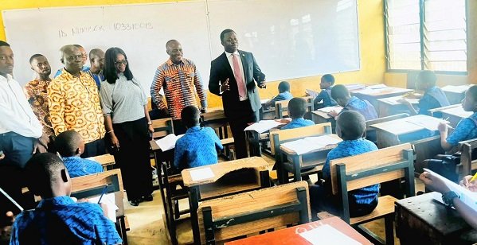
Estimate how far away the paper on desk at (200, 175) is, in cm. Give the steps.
Edge pixels: (190, 175), (213, 173)
Physical size: about 14.1 cm
Apparent size = sqrt((213 - 190)^2 + (175 - 173)^2) = 23 px
Focal length: about 390 px
Depth = focal length * physical size / apparent size = 390 * 14.1 / 23 = 239.1 cm
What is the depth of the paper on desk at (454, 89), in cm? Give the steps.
Edge pixels: (441, 88), (468, 87)
Physical size: about 32.6 cm
Apparent size = sqrt((468 - 441)^2 + (88 - 87)^2) = 27 px
Depth = focal length * physical size / apparent size = 390 * 32.6 / 27 = 470.9 cm
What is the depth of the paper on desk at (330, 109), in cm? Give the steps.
Edge pixels: (317, 109), (342, 109)
Physical size: about 25.5 cm
Apparent size = 342 - 317 = 25 px
Depth = focal length * physical size / apparent size = 390 * 25.5 / 25 = 397.8 cm
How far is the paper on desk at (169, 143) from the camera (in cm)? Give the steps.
Edge pixels: (157, 146), (184, 134)
Physical size: about 23.2 cm
Apparent size = sqrt((184 - 157)^2 + (146 - 134)^2) = 30 px
Depth = focal length * physical size / apparent size = 390 * 23.2 / 30 = 301.6 cm
